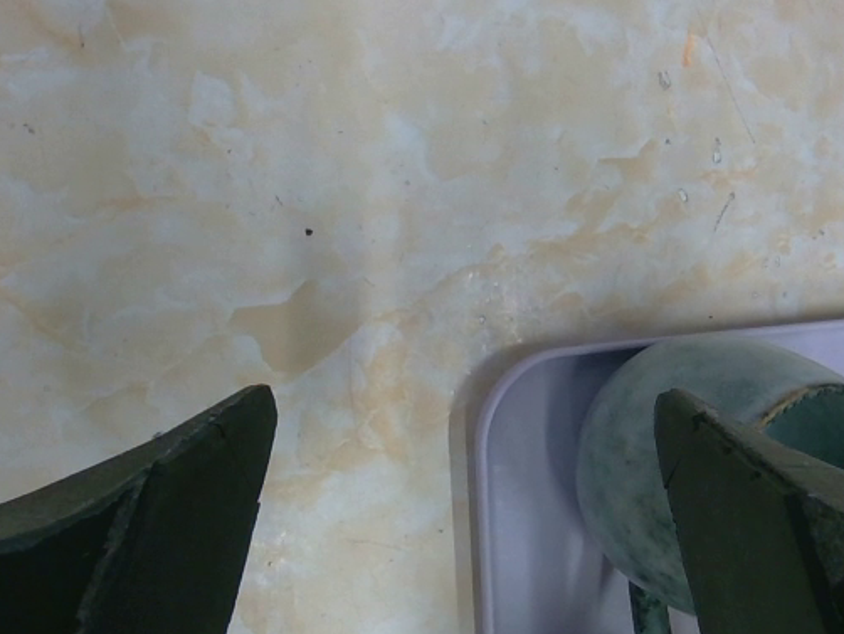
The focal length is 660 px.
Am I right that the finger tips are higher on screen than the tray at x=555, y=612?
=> yes
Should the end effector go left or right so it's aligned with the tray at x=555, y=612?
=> right
